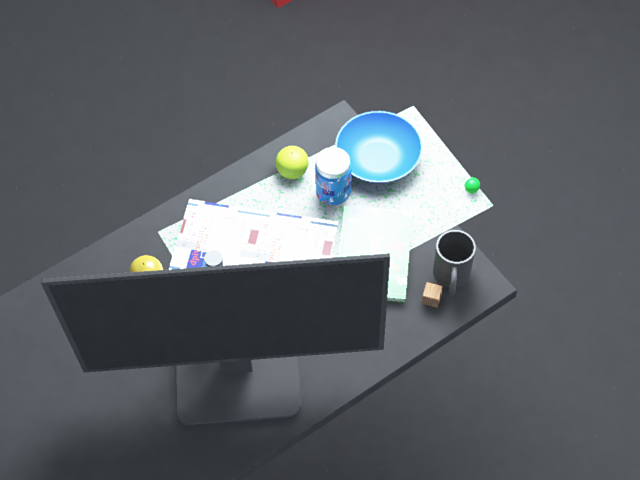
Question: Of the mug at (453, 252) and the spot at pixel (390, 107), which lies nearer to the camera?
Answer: The mug at (453, 252)

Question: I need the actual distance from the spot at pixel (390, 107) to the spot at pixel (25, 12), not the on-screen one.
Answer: 1.21 meters

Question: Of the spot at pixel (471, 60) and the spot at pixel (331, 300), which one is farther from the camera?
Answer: The spot at pixel (471, 60)

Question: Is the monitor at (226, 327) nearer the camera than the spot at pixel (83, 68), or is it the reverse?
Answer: The monitor at (226, 327)

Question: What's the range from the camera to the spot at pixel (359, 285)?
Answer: 1.73 meters

